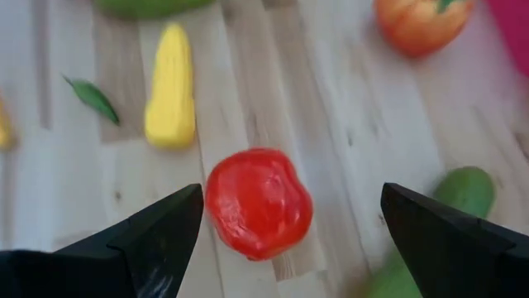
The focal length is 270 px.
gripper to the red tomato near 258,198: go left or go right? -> left
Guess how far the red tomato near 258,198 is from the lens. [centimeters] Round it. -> 18
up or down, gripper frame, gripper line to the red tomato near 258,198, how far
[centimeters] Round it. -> down by 4
